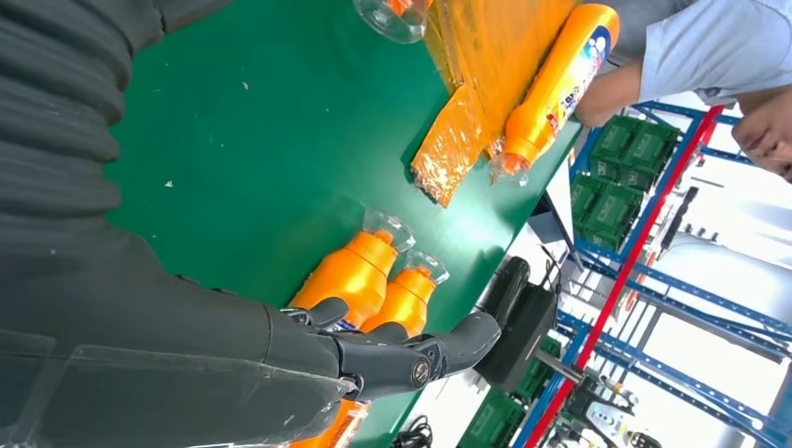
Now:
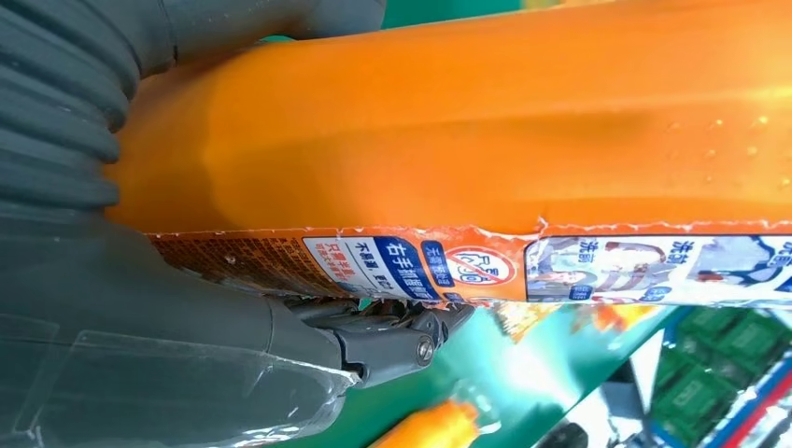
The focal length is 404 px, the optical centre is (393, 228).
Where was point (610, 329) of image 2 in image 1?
[518, 169]
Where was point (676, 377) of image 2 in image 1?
[596, 198]
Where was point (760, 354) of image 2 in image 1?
[655, 156]
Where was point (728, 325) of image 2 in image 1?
[628, 140]
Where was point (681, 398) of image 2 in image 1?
[602, 213]
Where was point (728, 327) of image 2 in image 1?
[628, 142]
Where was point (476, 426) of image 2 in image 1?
[432, 279]
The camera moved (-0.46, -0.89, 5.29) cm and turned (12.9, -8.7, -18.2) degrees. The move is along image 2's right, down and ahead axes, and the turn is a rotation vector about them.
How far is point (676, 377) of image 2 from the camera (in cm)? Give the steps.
Same point in image 1: (596, 198)
Lens distortion: small
Without the rotation = (596, 198) rotated by (-12.9, 8.7, 18.2) degrees = (670, 374)
Shift in x = 670 - 676 = -6 px, too small to triangulate
Depth ≈ 213.9 cm
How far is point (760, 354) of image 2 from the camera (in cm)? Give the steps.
Same point in image 1: (655, 156)
Lens distortion: small
Without the rotation = (655, 156) rotated by (-12.9, 8.7, 18.2) degrees = (751, 350)
Shift in x = 751 - 760 = -9 px, too small to triangulate
Depth ≈ 211.3 cm
